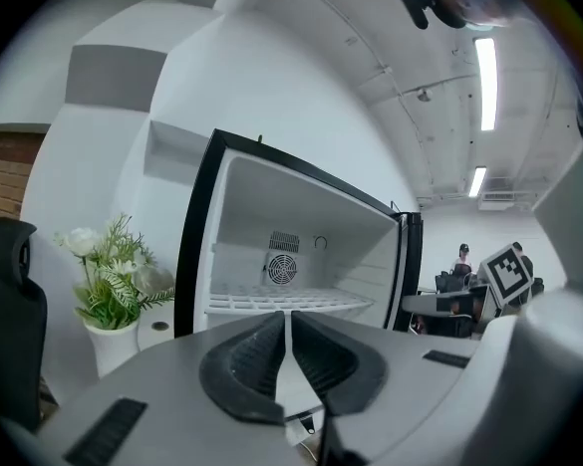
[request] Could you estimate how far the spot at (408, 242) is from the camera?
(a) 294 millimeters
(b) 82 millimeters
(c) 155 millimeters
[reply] a
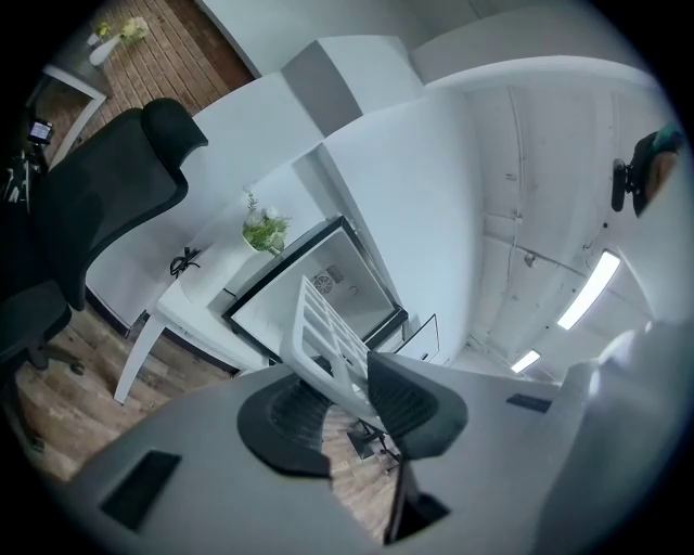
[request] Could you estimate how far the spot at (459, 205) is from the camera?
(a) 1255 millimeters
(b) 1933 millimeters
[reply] a
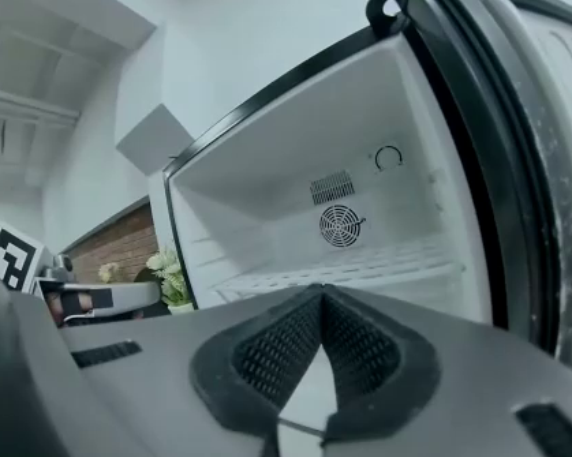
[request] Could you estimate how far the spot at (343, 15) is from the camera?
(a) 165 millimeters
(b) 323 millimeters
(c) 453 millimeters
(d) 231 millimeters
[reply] c
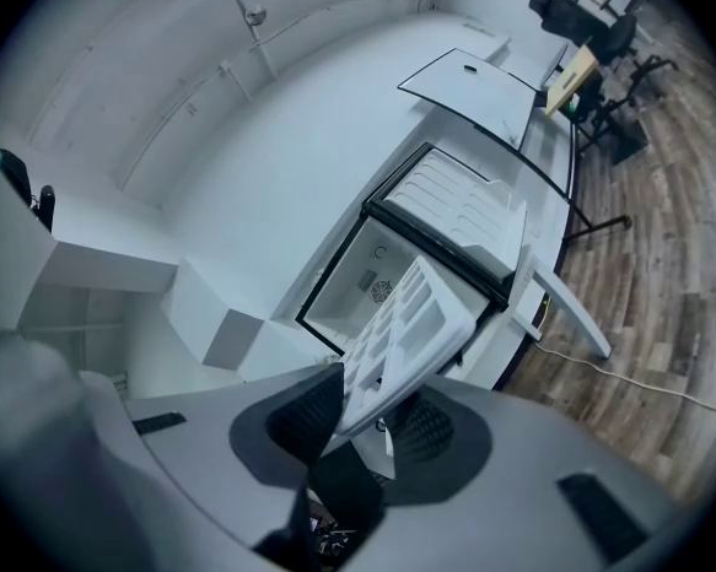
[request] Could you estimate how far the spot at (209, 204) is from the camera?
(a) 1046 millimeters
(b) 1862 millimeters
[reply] a
